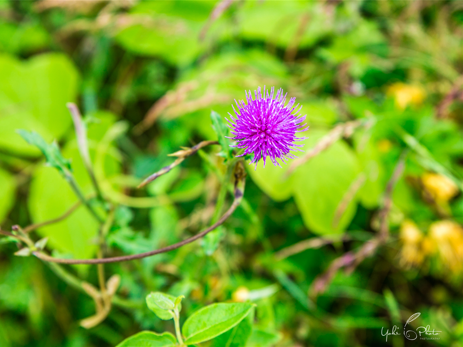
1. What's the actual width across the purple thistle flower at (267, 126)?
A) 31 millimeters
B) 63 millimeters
A) 31 millimeters
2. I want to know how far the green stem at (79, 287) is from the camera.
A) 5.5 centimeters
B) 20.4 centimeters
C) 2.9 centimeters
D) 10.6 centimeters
B) 20.4 centimeters
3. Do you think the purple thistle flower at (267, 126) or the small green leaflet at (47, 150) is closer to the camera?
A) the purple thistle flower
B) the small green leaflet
A) the purple thistle flower
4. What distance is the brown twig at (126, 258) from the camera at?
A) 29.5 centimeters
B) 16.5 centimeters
B) 16.5 centimeters
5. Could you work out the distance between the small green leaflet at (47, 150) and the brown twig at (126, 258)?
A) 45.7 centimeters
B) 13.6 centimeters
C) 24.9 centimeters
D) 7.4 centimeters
D) 7.4 centimeters
